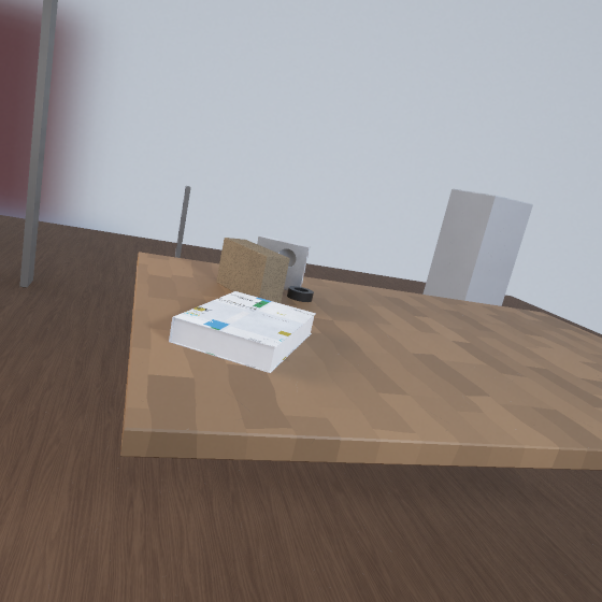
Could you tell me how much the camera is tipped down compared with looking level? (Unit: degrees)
About 13°.
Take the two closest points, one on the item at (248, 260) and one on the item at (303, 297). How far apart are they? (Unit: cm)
About 6.4 cm.
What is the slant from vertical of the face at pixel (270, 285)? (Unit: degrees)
About 0°.
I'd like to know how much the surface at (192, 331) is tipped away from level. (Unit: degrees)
About 90°.
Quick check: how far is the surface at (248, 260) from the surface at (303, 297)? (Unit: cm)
About 14.9 cm.
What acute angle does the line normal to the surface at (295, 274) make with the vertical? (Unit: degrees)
About 90°.
